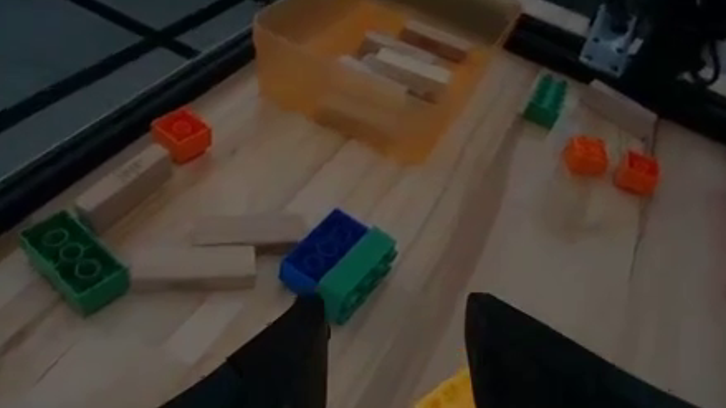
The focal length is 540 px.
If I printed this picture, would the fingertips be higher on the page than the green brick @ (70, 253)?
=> No.
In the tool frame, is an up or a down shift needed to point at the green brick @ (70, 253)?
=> To aim directly at the green brick @ (70, 253), the end effector must shift, in its own frame, down.
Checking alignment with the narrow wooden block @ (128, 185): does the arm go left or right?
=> I'm going with left.
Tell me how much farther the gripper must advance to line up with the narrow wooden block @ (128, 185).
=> 24.7 centimeters more.
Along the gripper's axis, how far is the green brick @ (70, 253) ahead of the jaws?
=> Estimated 19.8 centimeters.
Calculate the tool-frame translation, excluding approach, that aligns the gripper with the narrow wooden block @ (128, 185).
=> Move the gripper 16.2 centimeters to the left and 3.7 centimeters down.
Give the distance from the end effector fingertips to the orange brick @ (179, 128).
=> It measures 34.2 centimeters.
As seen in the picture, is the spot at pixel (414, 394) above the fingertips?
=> No.
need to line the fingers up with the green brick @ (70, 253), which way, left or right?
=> My answer: left.
